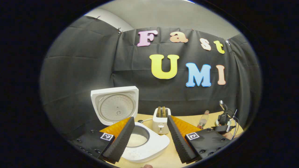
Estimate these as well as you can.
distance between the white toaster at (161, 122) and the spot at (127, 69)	772 mm
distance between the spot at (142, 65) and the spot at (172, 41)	543 mm
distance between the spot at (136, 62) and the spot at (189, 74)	664 mm
